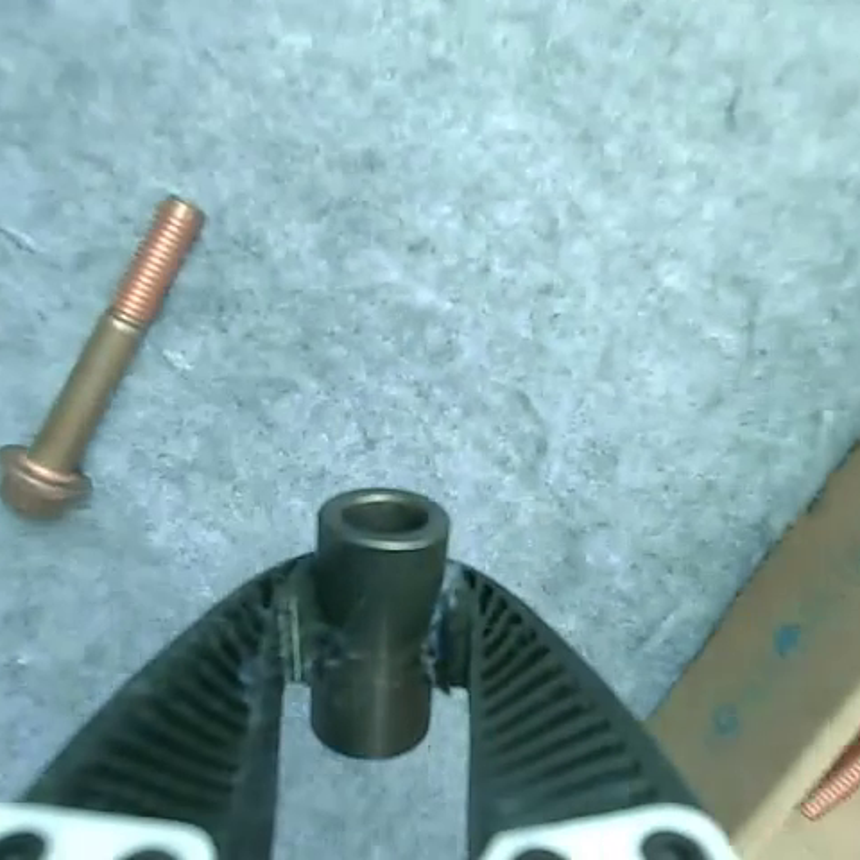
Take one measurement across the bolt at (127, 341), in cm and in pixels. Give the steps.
True size ~ 7.2 cm
Opposite edges: (17, 512), (201, 228)
Apparent size = sqrt((201 - 17)**2 + (512 - 228)**2) = 338 px
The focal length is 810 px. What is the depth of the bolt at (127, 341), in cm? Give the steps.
Depth = focal length * true size / apparent size = 810 * 7.2 / 338 = 17.3 cm
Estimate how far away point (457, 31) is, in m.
0.17
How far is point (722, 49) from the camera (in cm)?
17.0
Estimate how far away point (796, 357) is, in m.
0.18
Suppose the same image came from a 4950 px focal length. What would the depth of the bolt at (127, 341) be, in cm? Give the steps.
Depth = focal length * true size / apparent size = 4950 * 7.2 / 338 = 105.4 cm
